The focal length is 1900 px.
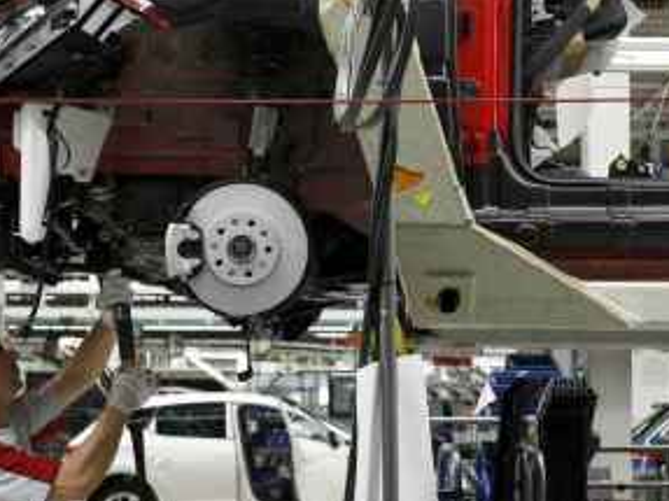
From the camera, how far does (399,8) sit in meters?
3.44

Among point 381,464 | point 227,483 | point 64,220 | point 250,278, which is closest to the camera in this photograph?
point 381,464

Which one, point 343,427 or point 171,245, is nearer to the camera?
point 171,245

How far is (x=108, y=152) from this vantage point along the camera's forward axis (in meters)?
5.13

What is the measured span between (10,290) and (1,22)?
467 inches

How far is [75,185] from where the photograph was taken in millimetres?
4904

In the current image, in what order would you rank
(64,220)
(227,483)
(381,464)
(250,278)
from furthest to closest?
(227,483), (64,220), (250,278), (381,464)

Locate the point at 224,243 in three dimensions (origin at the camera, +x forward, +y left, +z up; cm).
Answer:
(428, 24, 2)

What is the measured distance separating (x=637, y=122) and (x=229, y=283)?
2.60 metres

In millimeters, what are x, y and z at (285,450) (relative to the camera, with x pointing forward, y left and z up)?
(15467, 394, -1624)

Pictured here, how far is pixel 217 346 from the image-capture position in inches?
738

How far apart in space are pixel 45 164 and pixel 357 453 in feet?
4.76

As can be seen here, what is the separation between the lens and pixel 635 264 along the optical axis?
14.2 ft

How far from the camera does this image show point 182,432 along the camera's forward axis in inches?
612

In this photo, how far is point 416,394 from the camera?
11.7ft

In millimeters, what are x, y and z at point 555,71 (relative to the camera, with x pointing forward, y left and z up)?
(5000, -586, 476)

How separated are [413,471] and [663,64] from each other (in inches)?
164

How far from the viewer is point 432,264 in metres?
3.95

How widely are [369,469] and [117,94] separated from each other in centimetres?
170

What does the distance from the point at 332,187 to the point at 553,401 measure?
796 mm

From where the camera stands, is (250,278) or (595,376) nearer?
(250,278)

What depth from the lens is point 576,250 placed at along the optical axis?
4.32 metres
